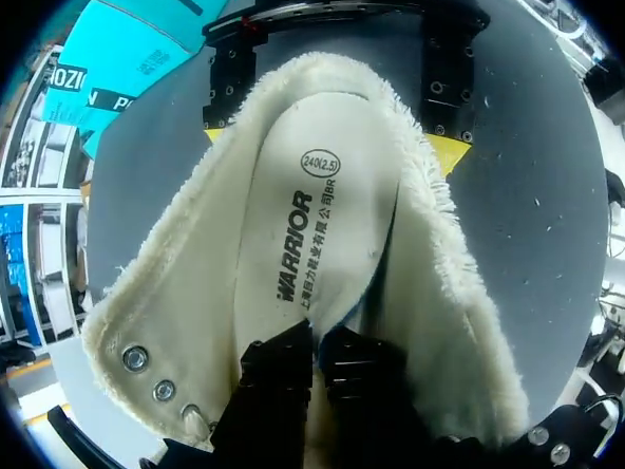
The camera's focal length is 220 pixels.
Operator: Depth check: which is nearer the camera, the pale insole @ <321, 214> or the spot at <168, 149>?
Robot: The pale insole @ <321, 214>.
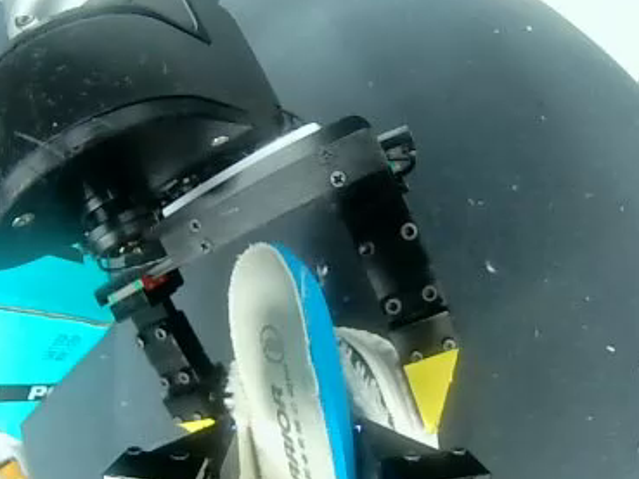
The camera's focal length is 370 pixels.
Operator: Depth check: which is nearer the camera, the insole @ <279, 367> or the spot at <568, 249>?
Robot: The insole @ <279, 367>.
